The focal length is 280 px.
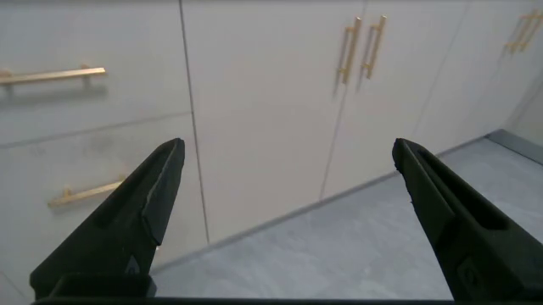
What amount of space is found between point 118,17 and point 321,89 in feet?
1.532

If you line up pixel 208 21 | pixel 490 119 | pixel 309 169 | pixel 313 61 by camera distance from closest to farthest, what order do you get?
pixel 208 21, pixel 313 61, pixel 309 169, pixel 490 119

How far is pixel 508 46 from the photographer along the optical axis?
107.0 cm

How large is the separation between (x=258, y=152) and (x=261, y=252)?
0.387 m

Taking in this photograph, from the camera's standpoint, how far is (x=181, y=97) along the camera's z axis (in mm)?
533

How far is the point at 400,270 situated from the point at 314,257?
292 mm

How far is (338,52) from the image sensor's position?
661 mm

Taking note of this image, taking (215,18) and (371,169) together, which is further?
(371,169)

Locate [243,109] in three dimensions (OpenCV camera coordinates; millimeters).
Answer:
(-56, -96, 622)

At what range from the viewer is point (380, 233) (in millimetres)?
1025

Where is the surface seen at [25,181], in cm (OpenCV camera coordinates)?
(-41.8, 5.1, 47.1)

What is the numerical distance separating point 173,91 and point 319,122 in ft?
1.359

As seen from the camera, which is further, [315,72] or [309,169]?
[309,169]

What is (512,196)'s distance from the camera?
4.219 ft

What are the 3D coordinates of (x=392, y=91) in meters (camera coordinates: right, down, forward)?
(0.388, -0.189, 0.860)

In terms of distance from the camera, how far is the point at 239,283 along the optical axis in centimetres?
83.9

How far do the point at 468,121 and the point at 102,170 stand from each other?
1488mm

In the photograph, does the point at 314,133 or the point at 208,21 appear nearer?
the point at 208,21

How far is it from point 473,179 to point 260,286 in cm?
117.8

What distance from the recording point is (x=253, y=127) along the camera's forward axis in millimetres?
666

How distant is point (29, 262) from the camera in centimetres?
56.2

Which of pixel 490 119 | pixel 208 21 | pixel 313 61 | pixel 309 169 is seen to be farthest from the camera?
pixel 490 119

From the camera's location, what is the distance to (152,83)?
48.8cm
